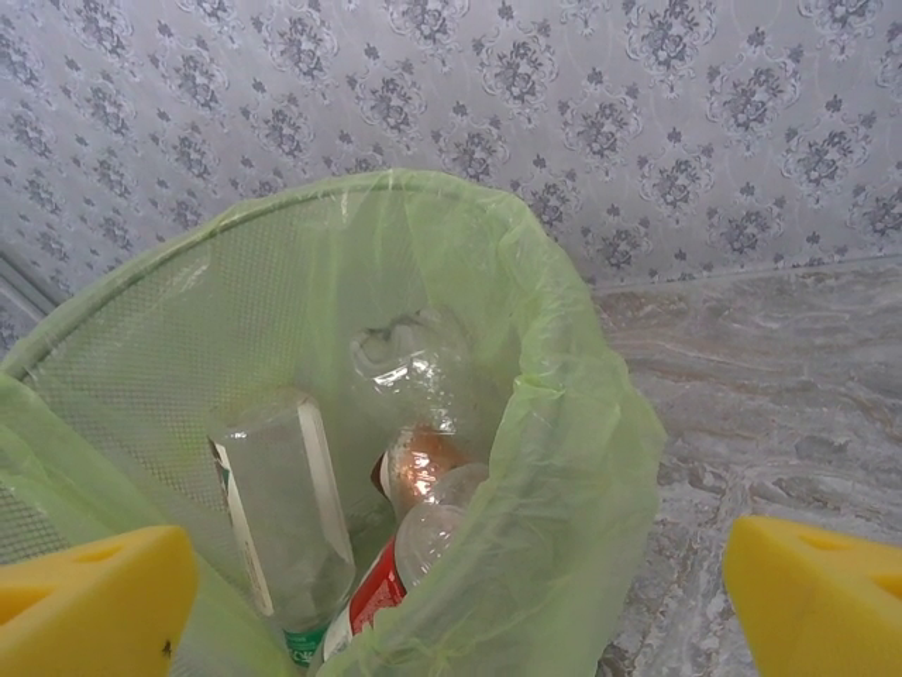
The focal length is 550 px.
Is 'go left' good advice for getting the gripper to the white label seen at (236, 511), judging by the camera view? Return JSON.
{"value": "yes"}
From the camera's view, which side of the white label seen at (236, 511), right or left, is farther from the gripper? Return JSON.
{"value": "left"}
